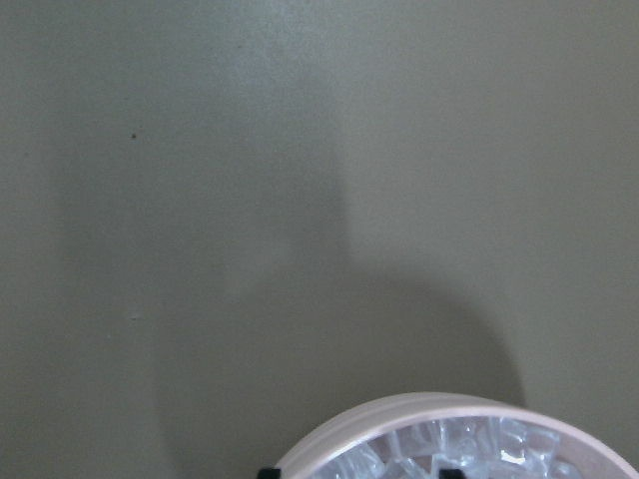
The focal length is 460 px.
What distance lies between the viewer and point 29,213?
23.8cm

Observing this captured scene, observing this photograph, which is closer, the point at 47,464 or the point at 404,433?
the point at 404,433

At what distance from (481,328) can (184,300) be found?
0.171 metres

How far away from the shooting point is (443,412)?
0.617ft

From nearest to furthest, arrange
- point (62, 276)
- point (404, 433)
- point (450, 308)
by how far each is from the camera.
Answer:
1. point (404, 433)
2. point (62, 276)
3. point (450, 308)

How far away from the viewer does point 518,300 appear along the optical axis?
27.5 cm

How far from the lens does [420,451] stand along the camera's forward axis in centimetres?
19.8

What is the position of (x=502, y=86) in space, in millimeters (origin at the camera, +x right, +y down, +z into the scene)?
(107, -89, 271)

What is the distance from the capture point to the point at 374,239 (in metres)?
0.263

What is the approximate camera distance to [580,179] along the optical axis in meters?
0.279

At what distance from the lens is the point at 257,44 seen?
252 millimetres

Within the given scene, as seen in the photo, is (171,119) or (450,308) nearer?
(171,119)

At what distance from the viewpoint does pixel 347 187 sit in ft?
0.854

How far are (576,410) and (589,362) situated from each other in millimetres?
30

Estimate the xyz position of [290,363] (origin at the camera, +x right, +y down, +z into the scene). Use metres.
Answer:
(-0.017, 0.070, 0.258)

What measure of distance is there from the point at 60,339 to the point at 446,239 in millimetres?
218

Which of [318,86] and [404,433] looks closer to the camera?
[404,433]

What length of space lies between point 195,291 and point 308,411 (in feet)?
0.302

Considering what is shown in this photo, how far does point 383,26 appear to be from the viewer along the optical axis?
0.261m

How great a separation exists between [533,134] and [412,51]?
0.286ft

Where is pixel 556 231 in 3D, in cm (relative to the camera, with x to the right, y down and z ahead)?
(14.2, -0.4, 27.8)

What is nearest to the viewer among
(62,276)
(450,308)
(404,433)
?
(404,433)

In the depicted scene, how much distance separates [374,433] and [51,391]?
17.2cm
